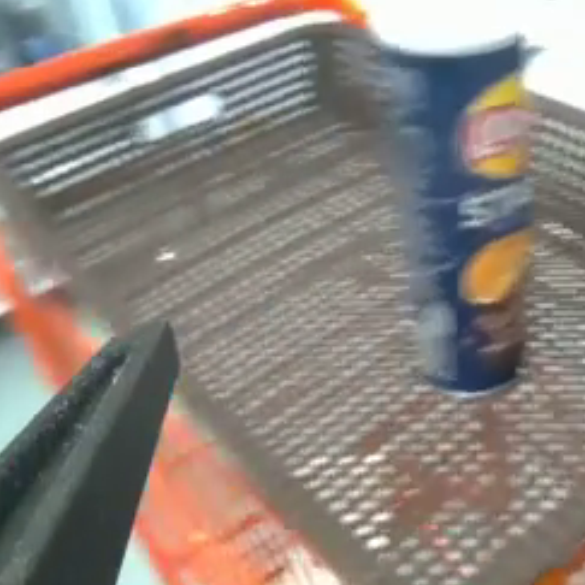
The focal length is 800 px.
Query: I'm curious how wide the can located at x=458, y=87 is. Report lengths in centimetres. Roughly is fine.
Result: 6
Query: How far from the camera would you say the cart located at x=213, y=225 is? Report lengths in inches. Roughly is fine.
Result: 24
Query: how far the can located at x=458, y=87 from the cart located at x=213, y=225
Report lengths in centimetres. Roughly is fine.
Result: 33
